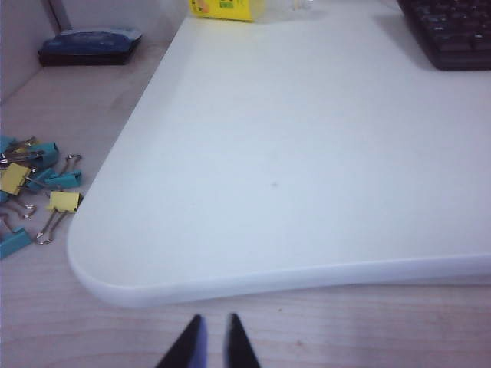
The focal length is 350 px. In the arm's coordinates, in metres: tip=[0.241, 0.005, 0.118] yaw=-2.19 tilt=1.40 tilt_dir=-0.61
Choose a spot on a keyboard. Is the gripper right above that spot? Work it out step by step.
Keyboard: at (450, 30)
Spot straight below the gripper: below the picture
Error right in the picture ≈ 0.190 m
Error up in the picture ≈ 0.294 m
Picture right, in the arm's axes = (cos(yaw), sin(yaw)) = (cos(-2.19), sin(-2.19)) = (-0.580, -0.814)
Picture up, in the arm's axes = (-sin(yaw), cos(yaw)) = (0.814, -0.580)
Move = error right × picture right + error up × picture up = 0.190 × (-0.580, -0.814) + 0.294 × (0.814, -0.580) = (0.129, -0.325) m
New position = tip + move = (0.241, 0.005) + (0.129, -0.325) = (0.370, -0.320) m
Length of the move = √(0.129² + (-0.325)²) = 0.350 m
Lined up (within 0.02 m)? 0.350 ≥ 0.02, so no
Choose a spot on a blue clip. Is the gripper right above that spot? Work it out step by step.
Blue clip: at (48, 159)
Spot straight below the gripper: below the picture
Error right in the picture ≈ -0.189 m
Error up in the picture ≈ 0.220 m
Picture right, in the arm's axes = (cos(yaw), sin(yaw)) = (cos(-2.19), sin(-2.19)) = (-0.580, -0.814)
Picture up, in the arm's axes = (-sin(yaw), cos(yaw)) = (0.814, -0.580)
Move = error right × picture right + error up × picture up = -0.189 × (-0.580, -0.814) + 0.220 × (0.814, -0.580) = (0.289, 0.026) m
New position = tip + move = (0.241, 0.005) + (0.289, 0.026) = (0.530, 0.031) m
Length of the move = √(0.289² + 0.026²) = 0.290 m
Lined up (within 0.02 m)? 0.290 ≥ 0.02, so no
